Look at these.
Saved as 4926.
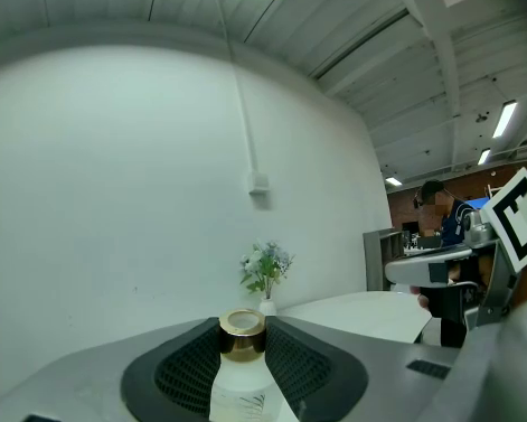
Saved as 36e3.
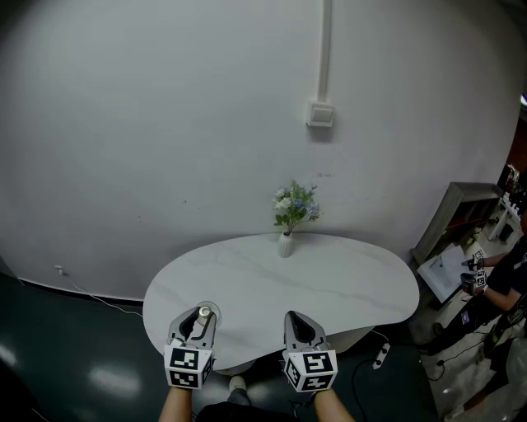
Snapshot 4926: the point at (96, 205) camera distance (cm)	39
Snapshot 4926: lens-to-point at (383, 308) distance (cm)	54
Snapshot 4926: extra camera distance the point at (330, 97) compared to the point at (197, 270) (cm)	110
